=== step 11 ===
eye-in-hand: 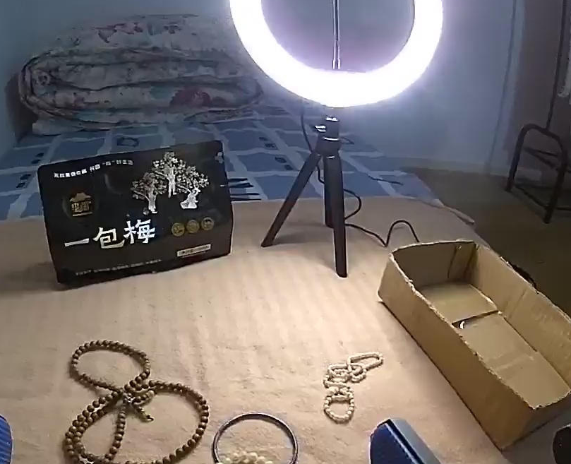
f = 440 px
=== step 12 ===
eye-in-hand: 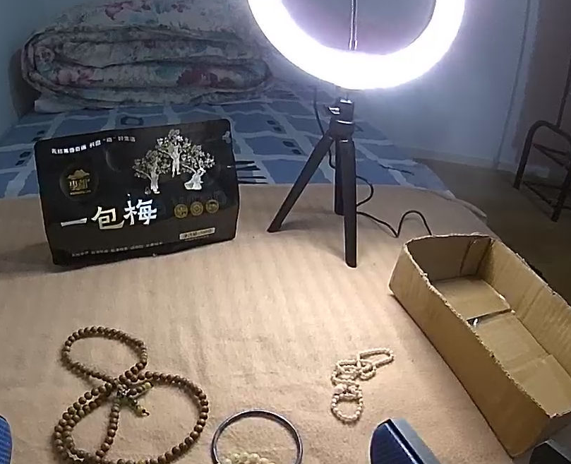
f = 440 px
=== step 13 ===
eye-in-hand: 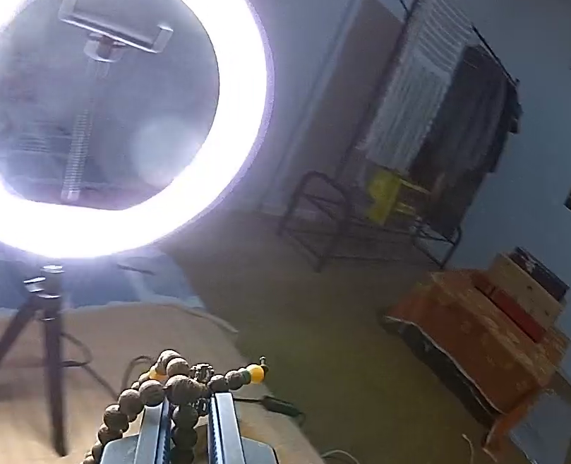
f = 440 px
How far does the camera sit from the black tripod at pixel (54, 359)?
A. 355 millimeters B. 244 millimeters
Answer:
A. 355 millimeters
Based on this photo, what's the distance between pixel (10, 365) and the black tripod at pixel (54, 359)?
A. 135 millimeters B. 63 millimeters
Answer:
A. 135 millimeters
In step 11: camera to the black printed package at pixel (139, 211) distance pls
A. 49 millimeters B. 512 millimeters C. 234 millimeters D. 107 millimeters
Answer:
B. 512 millimeters
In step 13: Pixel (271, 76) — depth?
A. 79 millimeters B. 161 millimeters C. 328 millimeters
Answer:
C. 328 millimeters
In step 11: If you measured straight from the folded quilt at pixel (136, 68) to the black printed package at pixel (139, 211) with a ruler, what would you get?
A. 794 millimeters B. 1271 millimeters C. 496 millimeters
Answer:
A. 794 millimeters
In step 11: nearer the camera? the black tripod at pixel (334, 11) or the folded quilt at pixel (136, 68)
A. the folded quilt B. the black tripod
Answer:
B. the black tripod
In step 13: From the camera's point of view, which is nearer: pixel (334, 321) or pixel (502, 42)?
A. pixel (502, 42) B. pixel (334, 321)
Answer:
B. pixel (334, 321)
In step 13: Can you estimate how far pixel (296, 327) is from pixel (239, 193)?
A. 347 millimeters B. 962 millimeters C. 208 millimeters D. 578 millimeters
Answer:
B. 962 millimeters
